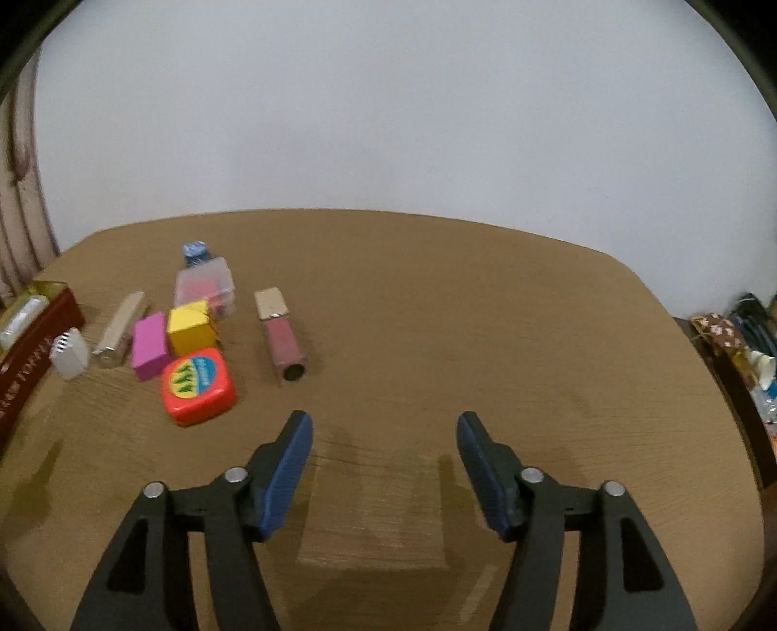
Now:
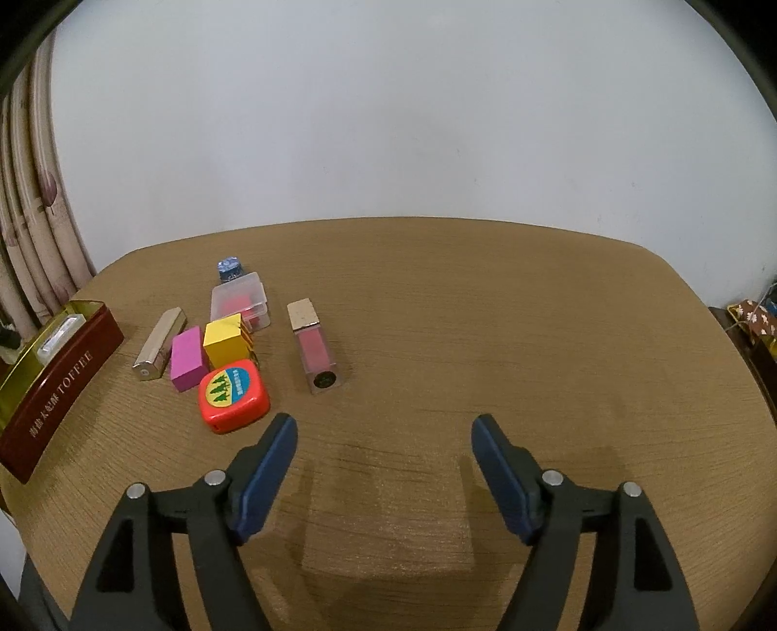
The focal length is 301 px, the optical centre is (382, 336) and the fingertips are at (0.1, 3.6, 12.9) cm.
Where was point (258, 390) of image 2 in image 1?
[225, 381]
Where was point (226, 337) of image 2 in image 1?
[191, 324]
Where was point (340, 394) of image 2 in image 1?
[309, 387]
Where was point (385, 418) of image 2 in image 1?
[356, 412]
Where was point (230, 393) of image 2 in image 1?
[195, 384]
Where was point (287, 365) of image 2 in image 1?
[253, 356]
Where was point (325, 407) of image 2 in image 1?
[294, 401]
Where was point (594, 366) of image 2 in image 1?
[559, 365]
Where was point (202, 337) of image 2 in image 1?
[166, 323]
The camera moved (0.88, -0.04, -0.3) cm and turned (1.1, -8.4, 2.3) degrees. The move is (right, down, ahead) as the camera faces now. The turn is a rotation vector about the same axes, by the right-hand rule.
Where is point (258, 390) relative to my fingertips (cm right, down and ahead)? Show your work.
In image 1: (225, 381)
Lens distortion: too large to triangulate
Depth by eye ≈ 16.9 cm
Right of the camera ≈ -7.5 cm
Down from the camera ≈ 3.2 cm
From the fingertips = (right, down, depth) - fingertips = (-7.5, 3.2, 16.9) - (0.1, 3.6, 12.9) = (-7.6, -0.4, 4.0) cm
Is that point where the fingertips would close? no
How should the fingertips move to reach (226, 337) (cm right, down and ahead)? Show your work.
In image 1: (191, 324)
Lens distortion: too large to triangulate
Depth by eye ≈ 19.3 cm
Right of the camera ≈ -11.1 cm
Down from the camera ≈ 0.1 cm
From the fingertips = (right, down, depth) - fingertips = (-11.1, 0.1, 19.3) - (0.1, 3.6, 12.9) = (-11.2, -3.5, 6.4) cm
Is that point where the fingertips would close? no
